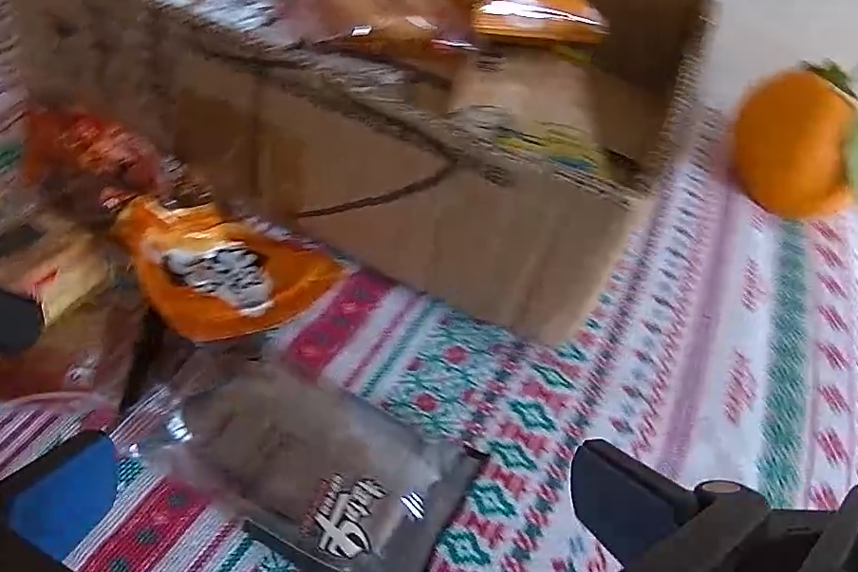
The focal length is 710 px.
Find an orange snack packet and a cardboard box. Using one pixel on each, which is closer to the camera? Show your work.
Orange snack packet: at (219, 279), depth ~ 21.9 cm
Cardboard box: at (520, 240), depth ~ 19.7 cm
Comparison: 19.7 < 21.9
Answer: cardboard box
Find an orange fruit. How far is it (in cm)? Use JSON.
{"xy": [799, 129], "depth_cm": 30.4}
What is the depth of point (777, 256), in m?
0.31
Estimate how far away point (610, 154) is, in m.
0.30
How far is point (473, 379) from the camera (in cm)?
22.2
